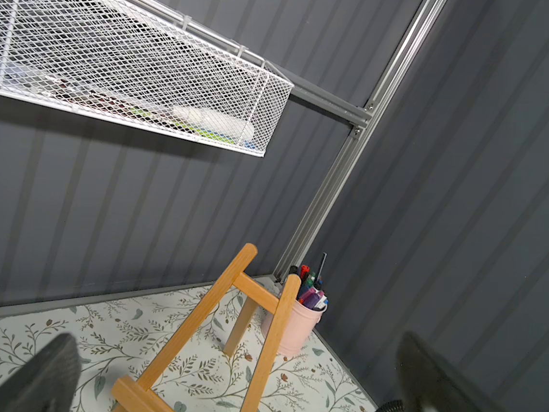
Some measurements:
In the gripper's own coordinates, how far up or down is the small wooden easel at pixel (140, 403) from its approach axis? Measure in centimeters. down 34
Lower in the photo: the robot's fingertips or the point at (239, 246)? the robot's fingertips
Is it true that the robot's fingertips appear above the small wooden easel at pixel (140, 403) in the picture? yes
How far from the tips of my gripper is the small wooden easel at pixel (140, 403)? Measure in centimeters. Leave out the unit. 39
